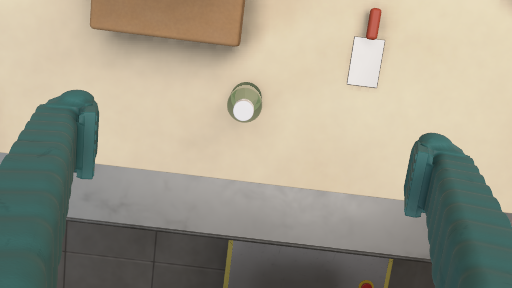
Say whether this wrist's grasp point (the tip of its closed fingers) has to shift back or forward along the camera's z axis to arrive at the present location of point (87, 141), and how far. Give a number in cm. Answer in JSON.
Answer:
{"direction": "back", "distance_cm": 4.4}

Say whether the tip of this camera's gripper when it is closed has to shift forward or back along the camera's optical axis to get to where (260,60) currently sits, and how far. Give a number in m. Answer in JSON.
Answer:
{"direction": "forward", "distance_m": 0.497}

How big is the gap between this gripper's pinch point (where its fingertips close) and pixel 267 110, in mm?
518

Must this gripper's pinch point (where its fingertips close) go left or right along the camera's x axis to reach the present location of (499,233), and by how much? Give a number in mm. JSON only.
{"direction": "right", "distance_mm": 80}

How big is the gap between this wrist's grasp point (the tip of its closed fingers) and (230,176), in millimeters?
542

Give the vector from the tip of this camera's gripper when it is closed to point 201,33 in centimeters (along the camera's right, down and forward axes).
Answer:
(-7.9, -16.4, 40.1)

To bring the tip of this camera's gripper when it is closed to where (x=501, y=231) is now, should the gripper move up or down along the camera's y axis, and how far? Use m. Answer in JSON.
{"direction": "down", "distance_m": 0.026}

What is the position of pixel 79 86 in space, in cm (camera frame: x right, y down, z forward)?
(-29.7, -9.7, 81.0)

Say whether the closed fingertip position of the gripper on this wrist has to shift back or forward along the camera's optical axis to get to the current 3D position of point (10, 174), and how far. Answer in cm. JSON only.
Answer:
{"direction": "back", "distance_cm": 14.9}

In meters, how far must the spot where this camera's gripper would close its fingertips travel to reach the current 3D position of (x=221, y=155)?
0.534

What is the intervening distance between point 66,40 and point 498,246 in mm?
781

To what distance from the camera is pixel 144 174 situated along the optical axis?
0.849m

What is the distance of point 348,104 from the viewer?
0.815 m

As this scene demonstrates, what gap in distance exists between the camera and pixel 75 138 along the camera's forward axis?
24.9 cm

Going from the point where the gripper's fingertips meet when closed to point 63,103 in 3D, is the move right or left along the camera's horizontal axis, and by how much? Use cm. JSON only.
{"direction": "left", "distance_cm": 10.7}

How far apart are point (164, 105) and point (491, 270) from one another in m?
0.727

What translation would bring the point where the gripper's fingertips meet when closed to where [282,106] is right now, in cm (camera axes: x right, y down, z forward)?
(4.6, -6.6, 51.3)

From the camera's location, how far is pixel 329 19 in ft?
2.580

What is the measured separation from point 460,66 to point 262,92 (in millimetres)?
332

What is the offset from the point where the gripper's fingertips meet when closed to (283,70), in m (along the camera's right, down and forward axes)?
(0.047, -0.125, 0.500)
